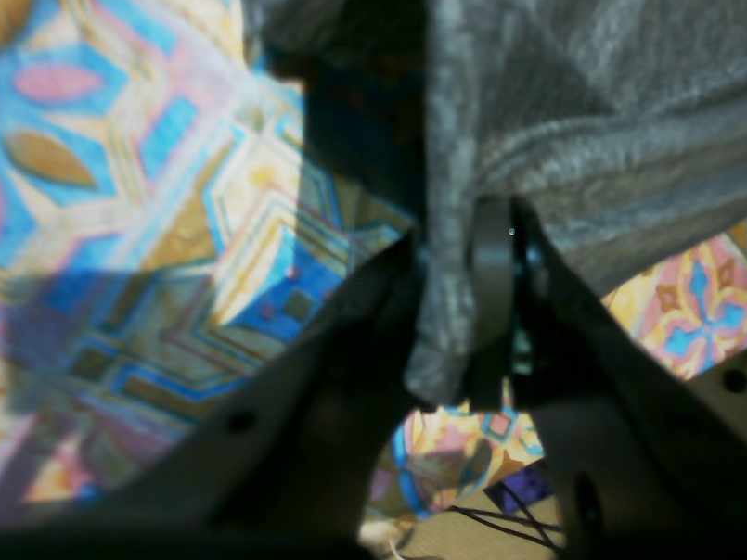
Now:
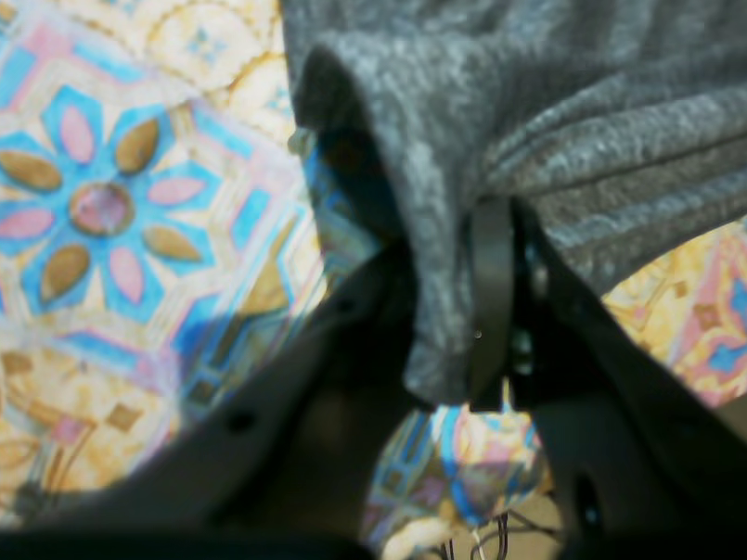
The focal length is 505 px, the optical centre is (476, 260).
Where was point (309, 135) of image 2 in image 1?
[255, 35]
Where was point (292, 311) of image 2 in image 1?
[221, 264]
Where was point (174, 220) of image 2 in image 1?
[55, 125]
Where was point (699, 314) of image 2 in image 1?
[661, 295]
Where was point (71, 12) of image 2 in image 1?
out of view
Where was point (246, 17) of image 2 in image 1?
out of view
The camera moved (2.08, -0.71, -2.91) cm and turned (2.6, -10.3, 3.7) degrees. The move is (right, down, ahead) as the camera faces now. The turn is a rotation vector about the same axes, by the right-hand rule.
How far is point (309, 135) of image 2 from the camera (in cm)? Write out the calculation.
Match in image 1: (255, 35)
Lens distortion: small
With the camera's turn undone = (255, 35) rotated by (-2.6, 10.3, -3.7) degrees = (347, 85)
Disparity in y = 85 - 135 = -50 px
Pixels from centre = 85 - 260 = -175 px
Depth = (focal length · move down - pixels from centre · move ahead) / disparity = (505 · (-0.71) - (-175) · (-2.91)) / (-50) = (-358.55 - 509.25) / (-50) = -867.8 / (-50) = 17.4 cm
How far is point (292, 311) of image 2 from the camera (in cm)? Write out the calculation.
Match in image 1: (221, 264)
Lens distortion: small
With the camera's turn undone = (221, 264) rotated by (-2.6, 10.3, -3.7) degrees = (327, 298)
Disparity in x = 327 - 292 = 35 px
Pixels from centre = 327 - 476 = -149 px
Depth = (focal length · move right - pixels from centre · move ahead) / disparity = (505 · 2.08 - (-149) · (-2.91)) / 35 = (1050.4 - 433.59) / 35 = 616.81 / 35 = 17.6 cm
